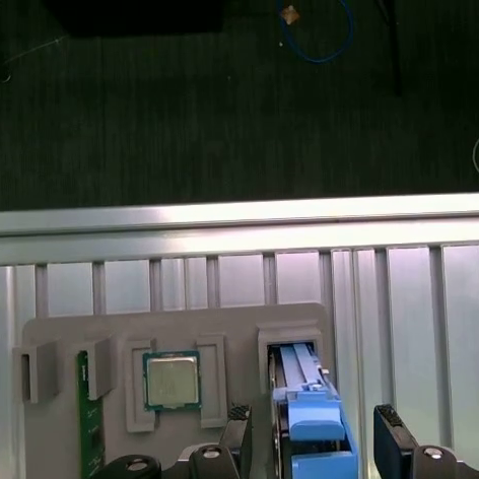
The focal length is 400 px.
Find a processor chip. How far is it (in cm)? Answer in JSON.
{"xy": [172, 381], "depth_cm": 25.6}
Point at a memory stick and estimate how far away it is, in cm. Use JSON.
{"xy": [88, 426], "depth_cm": 24.8}
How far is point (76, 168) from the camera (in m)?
1.082
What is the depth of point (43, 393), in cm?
24.7
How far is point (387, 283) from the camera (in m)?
0.286
